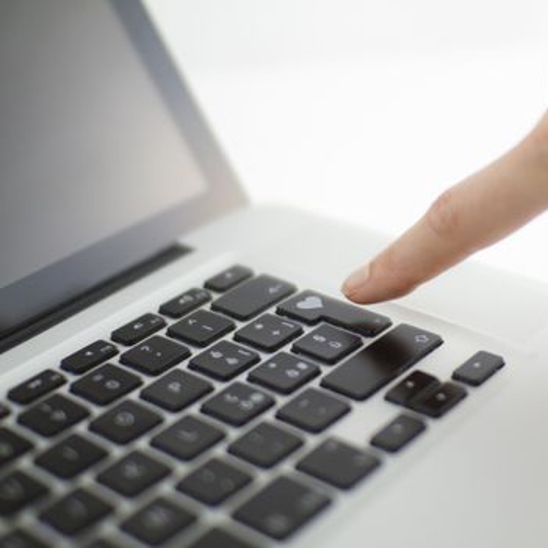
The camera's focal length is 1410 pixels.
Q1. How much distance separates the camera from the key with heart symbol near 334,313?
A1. 414 millimeters.

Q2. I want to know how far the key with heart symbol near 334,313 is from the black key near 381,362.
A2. 29 millimeters.

